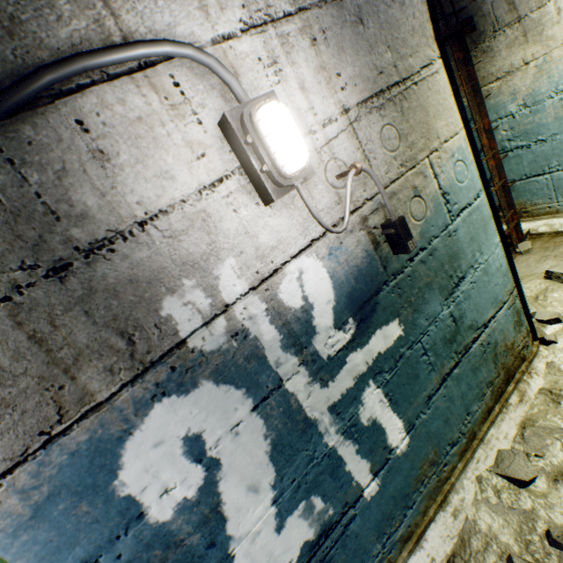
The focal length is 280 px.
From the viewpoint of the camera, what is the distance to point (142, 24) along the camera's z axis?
2.36ft

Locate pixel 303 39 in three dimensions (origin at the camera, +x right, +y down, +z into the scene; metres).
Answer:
(0.07, -0.82, 0.96)

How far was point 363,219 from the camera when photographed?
1.12 m

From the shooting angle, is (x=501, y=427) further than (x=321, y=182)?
Yes

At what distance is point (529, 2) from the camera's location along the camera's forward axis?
2.19 meters

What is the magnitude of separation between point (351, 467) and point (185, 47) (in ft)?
4.98

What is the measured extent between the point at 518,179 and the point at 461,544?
3221 millimetres

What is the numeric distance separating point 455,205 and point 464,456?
1.30 metres

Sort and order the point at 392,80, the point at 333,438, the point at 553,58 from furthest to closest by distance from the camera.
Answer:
the point at 553,58
the point at 392,80
the point at 333,438

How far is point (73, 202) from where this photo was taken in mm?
696

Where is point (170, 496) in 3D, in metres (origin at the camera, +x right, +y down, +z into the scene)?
(-0.33, 0.63, 0.82)

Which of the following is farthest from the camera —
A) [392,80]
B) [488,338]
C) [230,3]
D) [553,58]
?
[553,58]

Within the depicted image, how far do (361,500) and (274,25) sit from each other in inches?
70.5

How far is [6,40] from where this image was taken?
23.7 inches

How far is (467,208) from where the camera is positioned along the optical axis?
56.2 inches

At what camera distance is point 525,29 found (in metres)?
2.28

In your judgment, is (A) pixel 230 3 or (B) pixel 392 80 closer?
(A) pixel 230 3

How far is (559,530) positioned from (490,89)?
3.32 metres

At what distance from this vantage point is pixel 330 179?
40.9 inches

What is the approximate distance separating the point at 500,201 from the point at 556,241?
0.71 metres

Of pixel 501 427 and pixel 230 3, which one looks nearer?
pixel 230 3

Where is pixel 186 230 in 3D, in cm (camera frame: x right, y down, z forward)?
(-28, -15, 82)

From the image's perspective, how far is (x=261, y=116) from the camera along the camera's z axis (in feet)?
2.44
